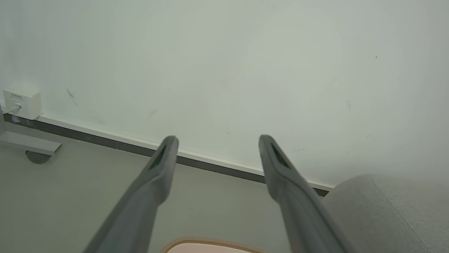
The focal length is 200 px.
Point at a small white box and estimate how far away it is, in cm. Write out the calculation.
Position in the image: (22, 95)
Edges: (5, 104), (40, 100)
Span in pixels = sqrt((40 - 5)^2 + (104 - 100)^2) = 35 px
Physical span ≈ 10.5 cm
Depth = focal length * physical span / span in pixels = 200 * 10.5 / 35 = 60.0 cm
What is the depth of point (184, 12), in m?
0.527
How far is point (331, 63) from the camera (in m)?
0.598
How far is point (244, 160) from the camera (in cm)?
80.5
